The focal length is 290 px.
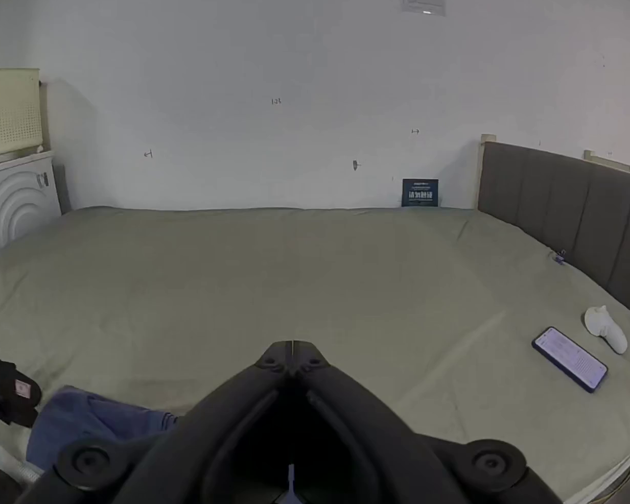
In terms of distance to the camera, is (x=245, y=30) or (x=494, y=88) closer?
(x=245, y=30)

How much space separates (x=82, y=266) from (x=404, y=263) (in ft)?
2.982

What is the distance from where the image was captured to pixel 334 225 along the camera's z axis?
1.030 meters

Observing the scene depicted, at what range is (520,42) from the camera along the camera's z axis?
941 millimetres

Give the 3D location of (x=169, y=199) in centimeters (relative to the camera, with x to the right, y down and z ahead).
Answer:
(-70.2, -24.3, 127.1)

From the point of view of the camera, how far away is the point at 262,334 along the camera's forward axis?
49.9 cm

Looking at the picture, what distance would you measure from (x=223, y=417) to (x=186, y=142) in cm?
134.6

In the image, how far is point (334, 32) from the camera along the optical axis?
97.9 cm

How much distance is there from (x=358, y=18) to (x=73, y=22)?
1537 millimetres

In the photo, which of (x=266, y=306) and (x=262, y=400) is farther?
(x=266, y=306)

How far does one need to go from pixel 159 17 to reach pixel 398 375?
1597 mm

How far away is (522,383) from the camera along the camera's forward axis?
0.365m

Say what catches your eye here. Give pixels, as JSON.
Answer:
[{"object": "grey headboard", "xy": [611, 227]}, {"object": "phone", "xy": [567, 364]}]

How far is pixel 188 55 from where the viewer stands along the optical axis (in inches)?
39.42

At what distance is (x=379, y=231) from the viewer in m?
0.969

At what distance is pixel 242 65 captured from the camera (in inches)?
40.72

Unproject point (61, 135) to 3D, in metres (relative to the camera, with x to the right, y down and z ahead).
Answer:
(-1.420, -0.610, 1.111)

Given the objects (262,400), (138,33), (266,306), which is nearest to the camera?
(262,400)
